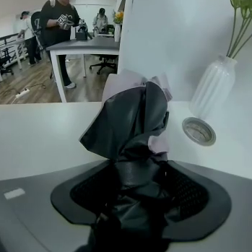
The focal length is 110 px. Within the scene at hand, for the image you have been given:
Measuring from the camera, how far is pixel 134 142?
97 millimetres

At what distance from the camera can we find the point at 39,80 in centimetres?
184.0

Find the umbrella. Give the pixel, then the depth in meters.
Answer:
(127, 117), 0.105 meters

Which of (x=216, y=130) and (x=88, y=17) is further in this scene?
(x=88, y=17)

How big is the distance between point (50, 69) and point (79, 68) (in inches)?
31.13

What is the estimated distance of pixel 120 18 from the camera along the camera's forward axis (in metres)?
0.81

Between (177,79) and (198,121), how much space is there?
0.718 ft

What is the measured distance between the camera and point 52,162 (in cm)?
12.2

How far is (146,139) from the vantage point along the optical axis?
0.10 m

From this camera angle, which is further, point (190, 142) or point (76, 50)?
point (76, 50)

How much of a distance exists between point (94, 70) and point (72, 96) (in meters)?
1.12

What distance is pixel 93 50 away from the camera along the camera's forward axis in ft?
2.54

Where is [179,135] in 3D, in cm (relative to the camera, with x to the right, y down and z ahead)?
(8.6, 1.7, 16.6)

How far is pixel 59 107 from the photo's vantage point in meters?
0.19

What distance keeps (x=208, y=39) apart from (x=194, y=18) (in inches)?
3.96

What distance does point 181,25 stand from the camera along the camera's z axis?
22.6 centimetres

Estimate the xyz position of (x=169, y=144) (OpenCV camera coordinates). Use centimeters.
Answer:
(6.4, 2.9, 15.4)

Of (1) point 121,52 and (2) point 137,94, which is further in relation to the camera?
(1) point 121,52
